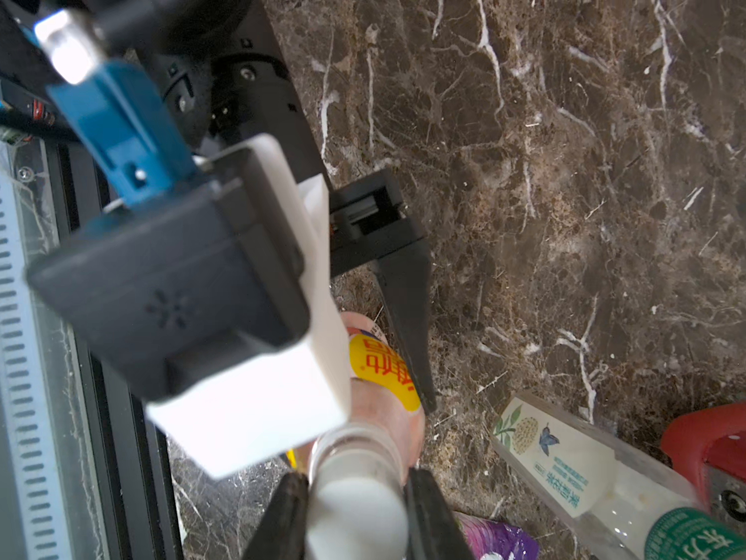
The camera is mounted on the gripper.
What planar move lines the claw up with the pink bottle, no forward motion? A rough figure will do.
right by 0 centimetres and up by 1 centimetre

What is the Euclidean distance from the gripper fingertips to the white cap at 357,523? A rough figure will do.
1 centimetre

